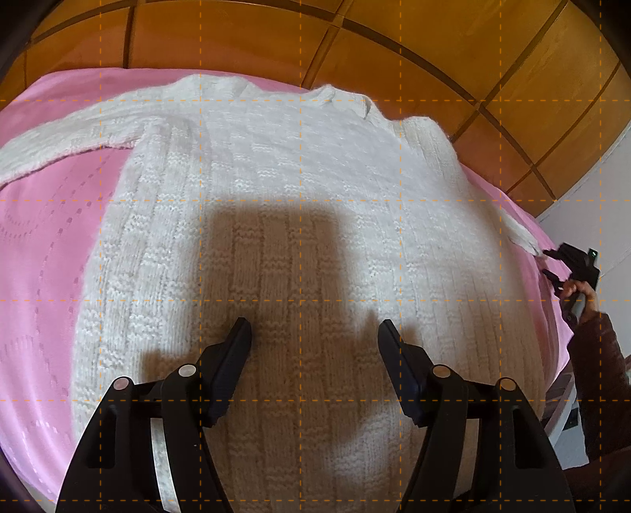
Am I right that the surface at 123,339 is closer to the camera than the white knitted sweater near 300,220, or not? Yes.
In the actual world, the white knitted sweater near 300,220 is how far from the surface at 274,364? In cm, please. Around 9.0 cm.
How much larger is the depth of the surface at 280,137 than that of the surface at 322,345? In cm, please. Around 8.2 cm.
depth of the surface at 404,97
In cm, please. Around 43.6 cm.
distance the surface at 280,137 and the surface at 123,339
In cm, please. Around 20.1 cm.
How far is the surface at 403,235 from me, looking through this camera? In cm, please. Around 18.5 cm.
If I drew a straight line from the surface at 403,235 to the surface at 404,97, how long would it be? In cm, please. Around 46.1 cm.
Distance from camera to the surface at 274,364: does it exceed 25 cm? No.
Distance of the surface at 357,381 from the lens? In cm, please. Around 11.5 cm.
